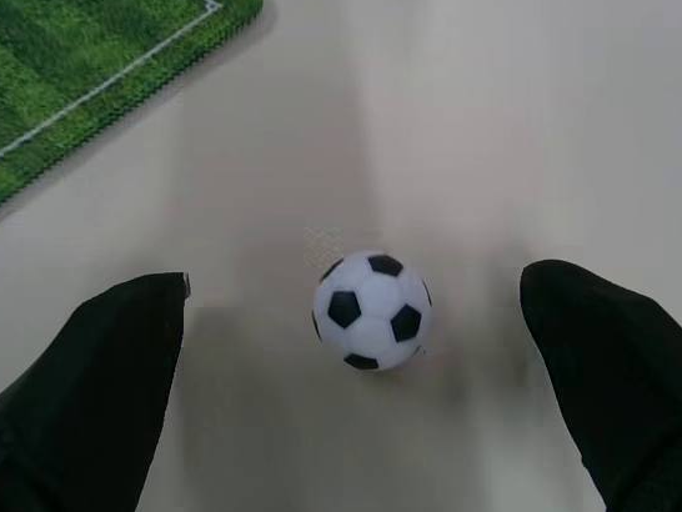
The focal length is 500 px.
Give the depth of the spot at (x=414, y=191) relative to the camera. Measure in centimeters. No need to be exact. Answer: Close to 12 cm.
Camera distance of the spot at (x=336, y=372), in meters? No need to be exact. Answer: Approximately 0.10 m.
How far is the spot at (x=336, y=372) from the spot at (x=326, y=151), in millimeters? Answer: Approximately 58 mm.
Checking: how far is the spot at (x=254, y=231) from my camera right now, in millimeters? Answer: The spot at (x=254, y=231) sits about 119 mm away.
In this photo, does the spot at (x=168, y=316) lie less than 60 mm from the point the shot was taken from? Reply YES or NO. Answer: NO
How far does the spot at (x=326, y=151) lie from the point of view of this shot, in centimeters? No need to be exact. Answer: The depth is 13 cm.
